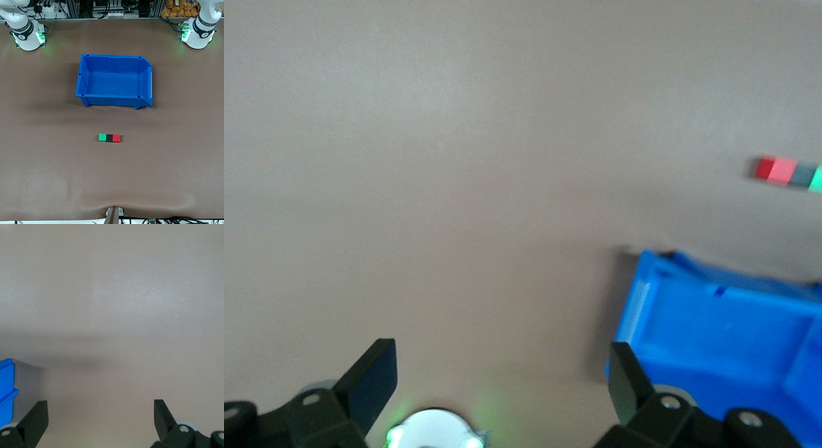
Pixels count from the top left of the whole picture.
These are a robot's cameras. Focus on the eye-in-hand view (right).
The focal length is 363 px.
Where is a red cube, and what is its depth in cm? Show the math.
Position in the image: (774, 169)
Endpoints: (773, 183), (778, 158)
Size in the image = √((778 − 773)² + (183 − 158)²) = 25 px
Actual size ≈ 4.1 cm
Depth = focal length × actual size / size in the image = 363 × 4.1 / 25 = 59.5 cm
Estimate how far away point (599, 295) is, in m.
0.66
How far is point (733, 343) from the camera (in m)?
0.67
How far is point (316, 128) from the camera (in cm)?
60.4
